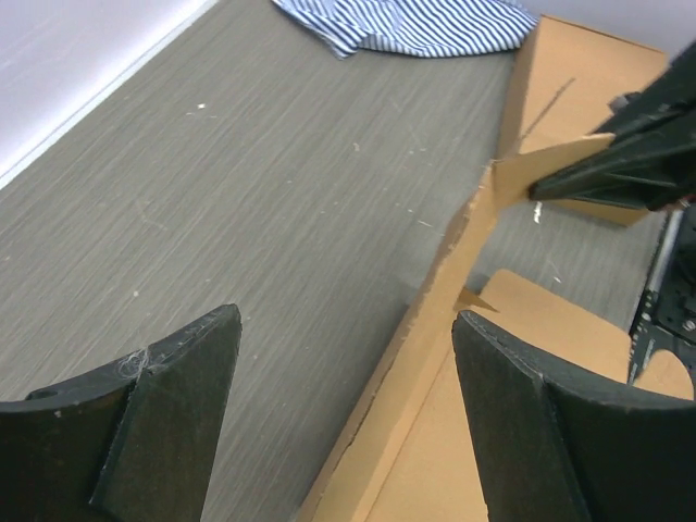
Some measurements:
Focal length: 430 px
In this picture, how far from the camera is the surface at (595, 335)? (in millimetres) Its depth is about 458mm.
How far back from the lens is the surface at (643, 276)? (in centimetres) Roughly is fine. Its depth is about 52cm.
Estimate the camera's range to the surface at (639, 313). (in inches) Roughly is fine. I'd say 20in.
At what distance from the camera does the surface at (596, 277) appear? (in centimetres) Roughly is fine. Looks like 51cm.
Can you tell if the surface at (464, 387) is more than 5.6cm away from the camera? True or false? true
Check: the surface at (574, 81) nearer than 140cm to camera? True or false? true
